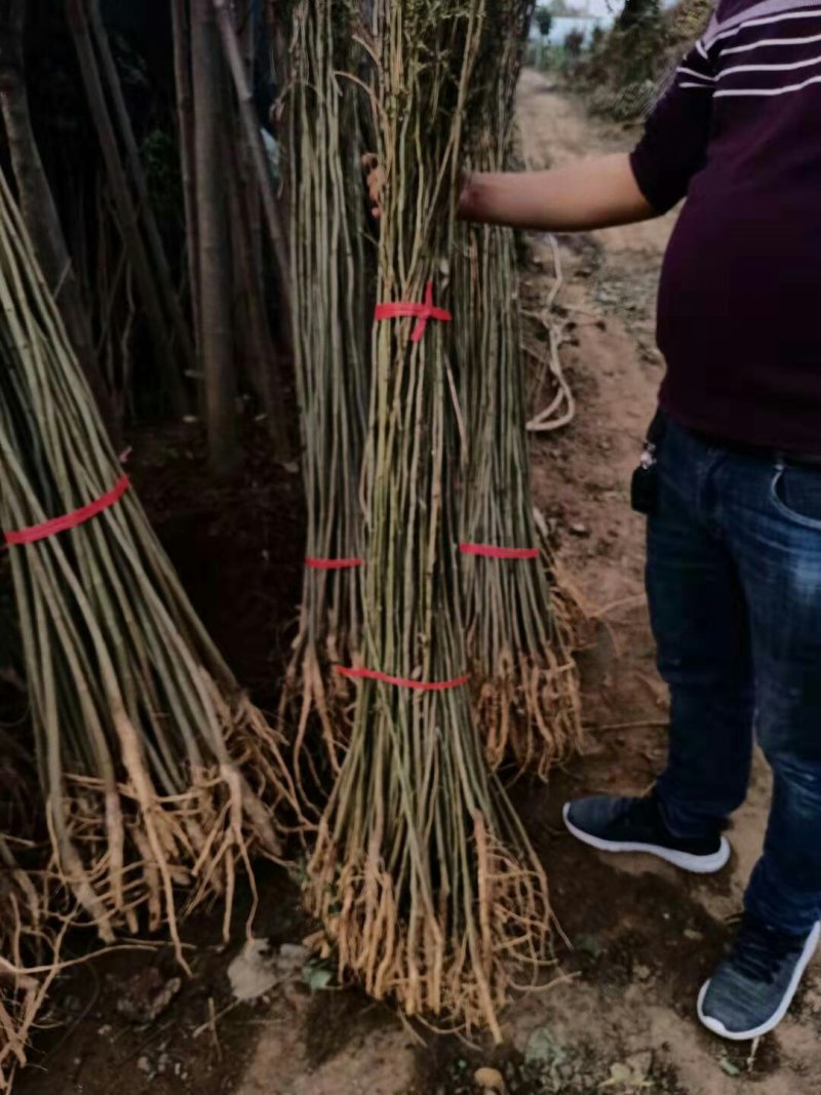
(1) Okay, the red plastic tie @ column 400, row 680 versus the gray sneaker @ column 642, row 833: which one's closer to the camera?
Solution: red plastic tie
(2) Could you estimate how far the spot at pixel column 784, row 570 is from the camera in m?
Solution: 1.88
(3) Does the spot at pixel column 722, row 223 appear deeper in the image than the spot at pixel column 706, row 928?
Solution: nope
